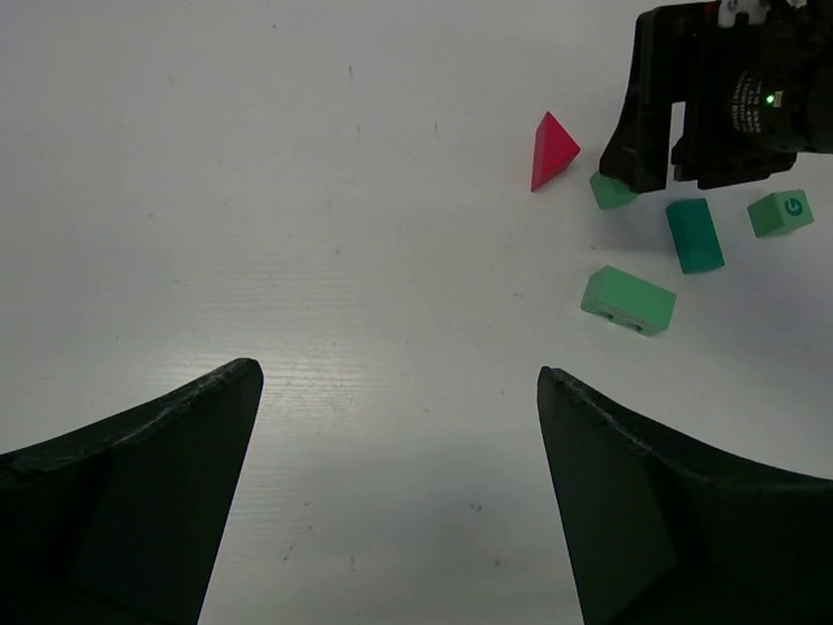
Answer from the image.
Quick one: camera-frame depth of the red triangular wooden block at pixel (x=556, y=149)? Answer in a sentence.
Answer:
The red triangular wooden block at pixel (x=556, y=149) sits about 0.397 m away.
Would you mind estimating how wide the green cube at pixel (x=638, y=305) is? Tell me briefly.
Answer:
Just about 0.038 m.
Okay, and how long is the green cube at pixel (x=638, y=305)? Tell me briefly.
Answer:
Best guess, 0.064 m.
